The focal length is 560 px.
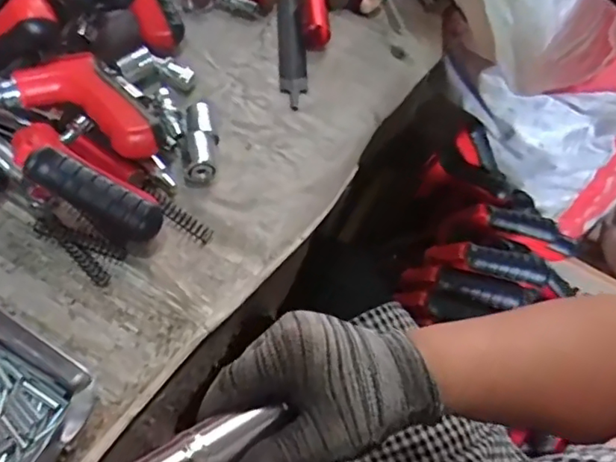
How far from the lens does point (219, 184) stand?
474 millimetres

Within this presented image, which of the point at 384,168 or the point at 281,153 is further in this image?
the point at 384,168

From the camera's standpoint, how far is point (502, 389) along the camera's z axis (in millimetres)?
347

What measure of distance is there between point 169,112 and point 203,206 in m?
0.10

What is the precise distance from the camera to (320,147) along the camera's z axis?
0.52 m

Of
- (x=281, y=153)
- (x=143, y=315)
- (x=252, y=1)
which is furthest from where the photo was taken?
(x=252, y=1)

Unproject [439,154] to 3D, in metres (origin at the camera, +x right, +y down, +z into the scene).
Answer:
(0.176, -0.103, 0.783)

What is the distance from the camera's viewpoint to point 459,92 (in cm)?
79.1

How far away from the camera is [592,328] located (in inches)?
14.61

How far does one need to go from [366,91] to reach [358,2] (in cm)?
12.6

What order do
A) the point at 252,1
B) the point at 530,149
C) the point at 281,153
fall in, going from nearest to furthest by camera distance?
the point at 281,153 < the point at 252,1 < the point at 530,149

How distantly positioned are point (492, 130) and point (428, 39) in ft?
0.70

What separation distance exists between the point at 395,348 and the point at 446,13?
1.489ft

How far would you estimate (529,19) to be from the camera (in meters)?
0.54

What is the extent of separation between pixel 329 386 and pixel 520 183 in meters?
0.63

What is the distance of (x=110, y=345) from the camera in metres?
0.39

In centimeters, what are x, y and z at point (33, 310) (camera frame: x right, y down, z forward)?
(-20.3, 5.9, 40.2)

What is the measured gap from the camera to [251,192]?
476 millimetres

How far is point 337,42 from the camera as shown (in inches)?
22.96

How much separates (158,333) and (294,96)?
26.5 centimetres

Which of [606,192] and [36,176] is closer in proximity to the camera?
[36,176]

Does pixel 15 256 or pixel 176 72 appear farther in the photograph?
pixel 176 72

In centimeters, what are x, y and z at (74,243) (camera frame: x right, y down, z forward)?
(-18.2, 1.0, 42.6)
